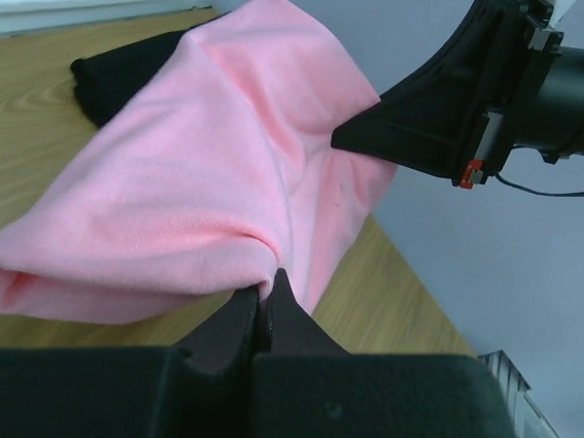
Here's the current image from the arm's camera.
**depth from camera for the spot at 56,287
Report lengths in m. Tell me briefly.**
0.13 m or so.

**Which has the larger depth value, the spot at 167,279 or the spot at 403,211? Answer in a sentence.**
The spot at 403,211, it's more distant.

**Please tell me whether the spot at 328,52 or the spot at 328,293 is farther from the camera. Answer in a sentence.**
The spot at 328,293 is the farther one.

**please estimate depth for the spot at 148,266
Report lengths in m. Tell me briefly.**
Roughly 0.12 m.

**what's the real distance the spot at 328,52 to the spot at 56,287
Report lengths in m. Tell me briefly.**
Around 0.19 m.

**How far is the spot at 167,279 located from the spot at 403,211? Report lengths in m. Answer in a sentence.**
That's roughly 0.53 m.

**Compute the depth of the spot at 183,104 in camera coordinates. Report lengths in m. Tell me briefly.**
0.18 m or so.

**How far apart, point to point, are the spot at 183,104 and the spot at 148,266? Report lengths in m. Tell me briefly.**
Best guess: 0.09 m.

